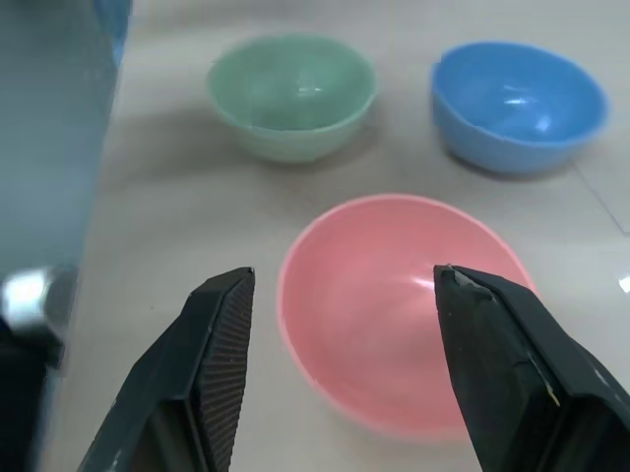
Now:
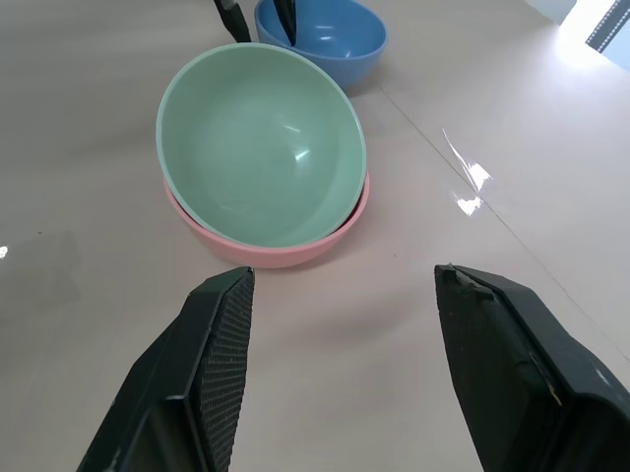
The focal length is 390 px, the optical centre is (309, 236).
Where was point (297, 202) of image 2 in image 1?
hidden
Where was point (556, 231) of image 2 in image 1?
out of view
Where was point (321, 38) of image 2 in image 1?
[509, 102]
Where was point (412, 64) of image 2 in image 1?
[626, 136]
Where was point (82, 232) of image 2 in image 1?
hidden
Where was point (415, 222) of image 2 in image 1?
hidden
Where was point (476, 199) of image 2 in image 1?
out of view
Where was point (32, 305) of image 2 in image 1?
hidden
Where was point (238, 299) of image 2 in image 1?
on the gripper
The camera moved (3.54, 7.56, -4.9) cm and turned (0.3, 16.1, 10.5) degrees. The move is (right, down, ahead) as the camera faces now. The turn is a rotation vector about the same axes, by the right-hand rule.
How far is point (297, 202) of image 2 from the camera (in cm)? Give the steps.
In image 1: hidden, so can't triangulate
Estimated depth ≈ 28.3 cm
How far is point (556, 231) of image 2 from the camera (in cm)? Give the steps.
In image 1: out of view, so can't triangulate
Estimated depth ≈ 34.0 cm
